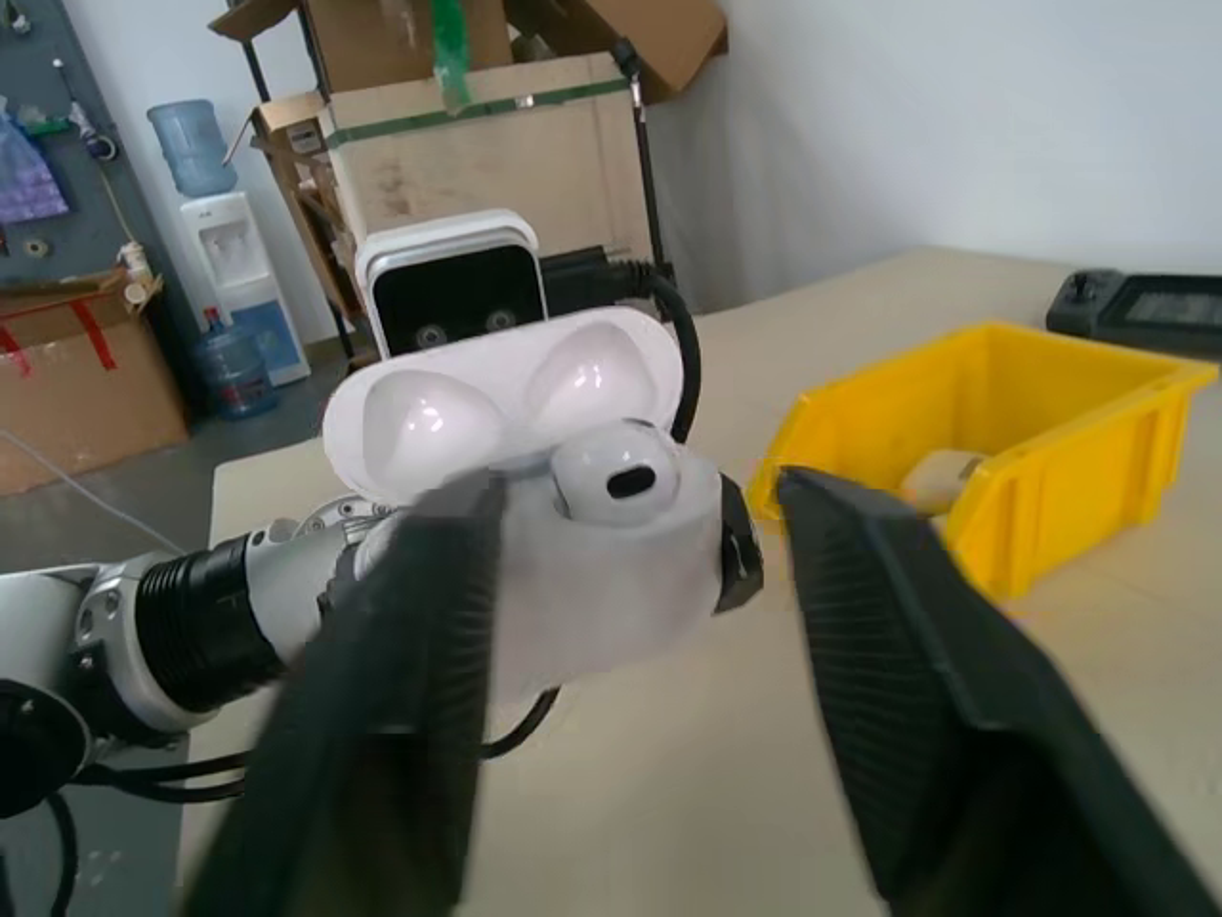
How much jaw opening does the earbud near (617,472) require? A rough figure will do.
2 centimetres.

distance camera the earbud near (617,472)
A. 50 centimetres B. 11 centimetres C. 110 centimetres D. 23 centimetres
B. 11 centimetres

